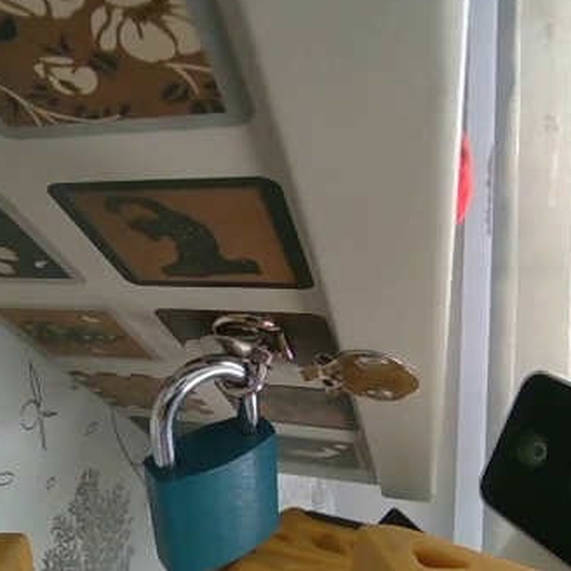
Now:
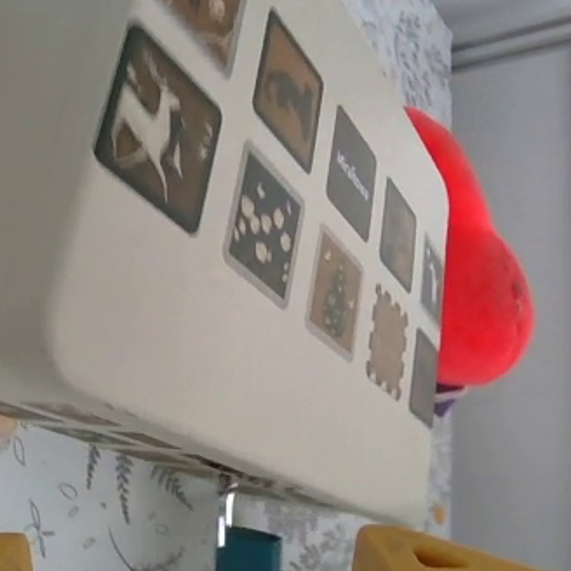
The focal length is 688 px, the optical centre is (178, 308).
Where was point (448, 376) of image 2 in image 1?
hidden
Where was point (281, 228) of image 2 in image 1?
moved
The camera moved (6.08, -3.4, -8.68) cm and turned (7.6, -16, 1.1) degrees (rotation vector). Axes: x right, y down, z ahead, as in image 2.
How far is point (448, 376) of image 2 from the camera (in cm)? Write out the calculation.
Match in image 1: hidden, so can't triangulate
Estimated depth ≈ 47.1 cm
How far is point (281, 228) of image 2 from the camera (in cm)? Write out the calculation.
Match in image 1: it moved, so can't triangulate
Estimated depth ≈ 21.0 cm
